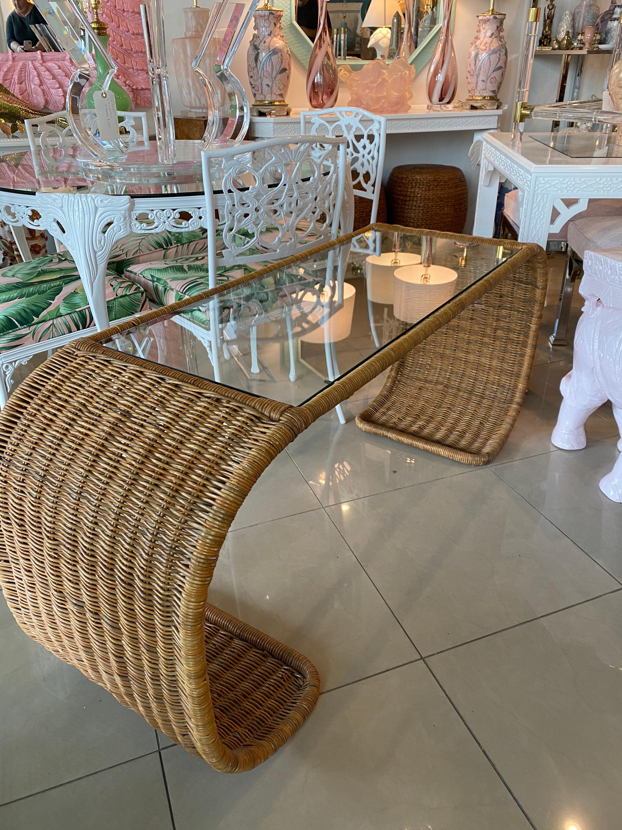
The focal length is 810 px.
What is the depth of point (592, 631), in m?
1.50
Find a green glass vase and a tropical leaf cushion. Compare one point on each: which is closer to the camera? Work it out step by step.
Green glass vase: at (113, 86), depth ≈ 274.5 cm
Tropical leaf cushion: at (231, 303), depth ≈ 155.8 cm
Depths: 155.8 < 274.5
Closer: tropical leaf cushion
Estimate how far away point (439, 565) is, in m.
1.65
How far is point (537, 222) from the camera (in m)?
1.96
